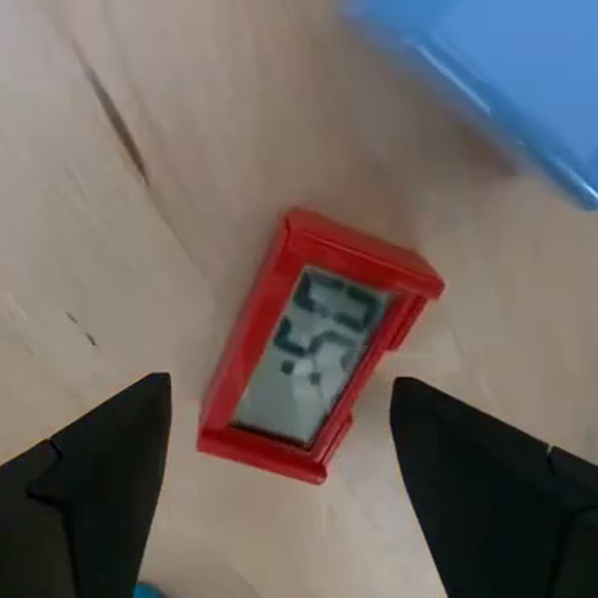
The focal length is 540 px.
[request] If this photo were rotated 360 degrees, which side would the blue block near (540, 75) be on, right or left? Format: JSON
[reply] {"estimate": "right"}
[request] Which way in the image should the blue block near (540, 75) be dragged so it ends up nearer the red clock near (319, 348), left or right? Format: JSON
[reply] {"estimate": "left"}
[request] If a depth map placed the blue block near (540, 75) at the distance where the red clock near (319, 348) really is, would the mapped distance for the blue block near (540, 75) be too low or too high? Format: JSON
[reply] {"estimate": "too high"}
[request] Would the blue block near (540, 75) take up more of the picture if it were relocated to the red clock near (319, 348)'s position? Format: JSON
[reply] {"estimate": "no"}
